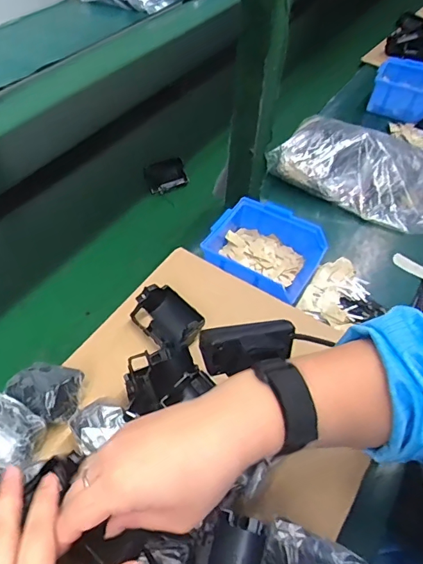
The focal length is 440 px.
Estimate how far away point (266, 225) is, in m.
0.558
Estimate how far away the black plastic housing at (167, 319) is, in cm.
47.1
